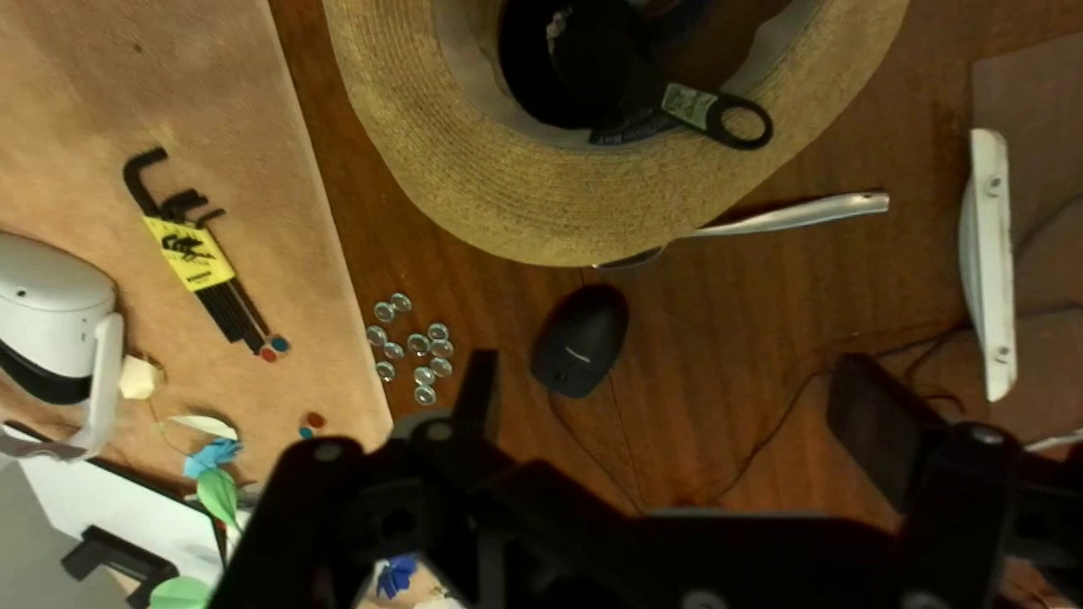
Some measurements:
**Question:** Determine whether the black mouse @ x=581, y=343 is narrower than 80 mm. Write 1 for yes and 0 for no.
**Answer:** 1

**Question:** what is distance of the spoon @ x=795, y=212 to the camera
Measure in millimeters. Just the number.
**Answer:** 431

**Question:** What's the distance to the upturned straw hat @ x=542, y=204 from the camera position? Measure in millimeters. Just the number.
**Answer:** 343

